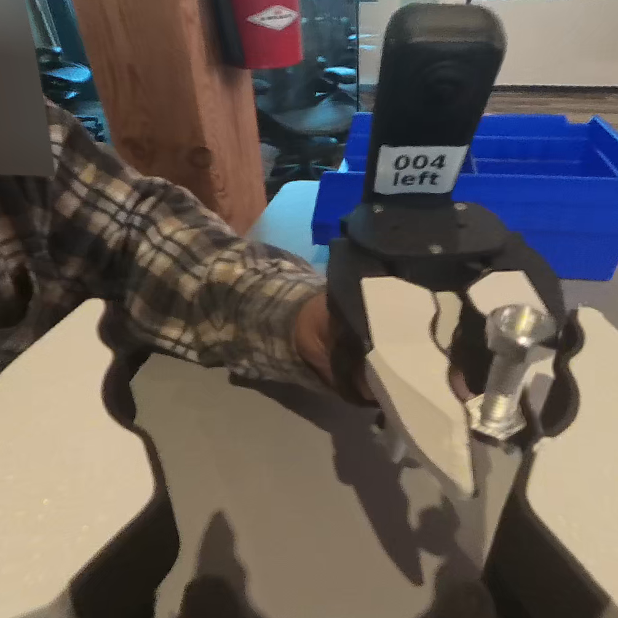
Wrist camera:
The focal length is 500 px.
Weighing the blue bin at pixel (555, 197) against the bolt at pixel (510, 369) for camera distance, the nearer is the bolt.
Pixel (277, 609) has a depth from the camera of 23 cm.
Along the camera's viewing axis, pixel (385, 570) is 25 cm out.
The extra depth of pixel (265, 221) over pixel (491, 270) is 41 cm.
